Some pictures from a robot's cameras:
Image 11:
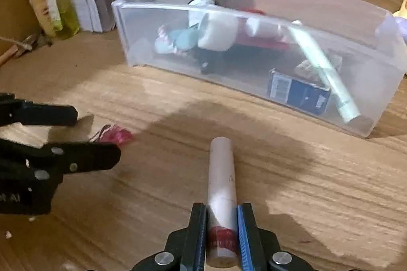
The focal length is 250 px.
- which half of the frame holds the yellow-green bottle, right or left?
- left
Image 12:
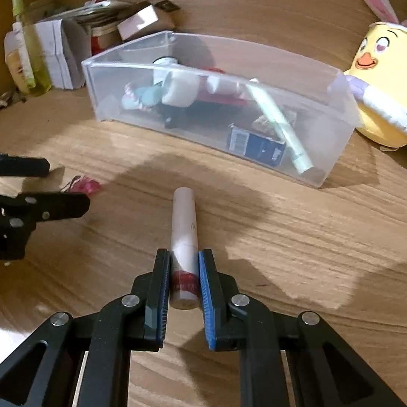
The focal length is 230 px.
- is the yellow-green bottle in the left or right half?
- left
